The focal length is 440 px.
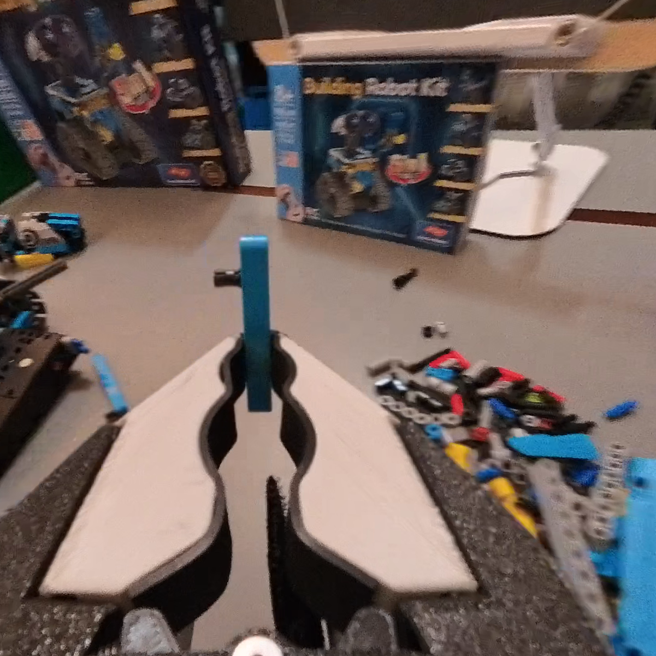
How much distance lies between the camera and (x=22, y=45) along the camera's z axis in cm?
46.9

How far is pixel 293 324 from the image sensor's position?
0.336 metres

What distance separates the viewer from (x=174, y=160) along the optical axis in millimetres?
524

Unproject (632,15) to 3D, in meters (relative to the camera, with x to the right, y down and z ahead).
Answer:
(0.154, -0.159, 0.282)

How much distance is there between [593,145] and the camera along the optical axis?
496 mm

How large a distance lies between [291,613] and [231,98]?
493mm

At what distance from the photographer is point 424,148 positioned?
1.186 feet

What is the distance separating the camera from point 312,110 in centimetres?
39.0

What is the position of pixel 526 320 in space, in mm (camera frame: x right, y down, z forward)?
(126, 0, 317)

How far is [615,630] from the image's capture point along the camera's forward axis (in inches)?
6.18

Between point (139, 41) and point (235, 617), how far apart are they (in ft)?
1.626

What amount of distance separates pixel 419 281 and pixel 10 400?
12.03 inches

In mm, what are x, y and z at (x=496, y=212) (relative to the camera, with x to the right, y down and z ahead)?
(136, -92, 417)

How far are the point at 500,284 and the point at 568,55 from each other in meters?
0.134

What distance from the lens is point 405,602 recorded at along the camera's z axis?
6.0 cm

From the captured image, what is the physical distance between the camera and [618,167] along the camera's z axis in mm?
457
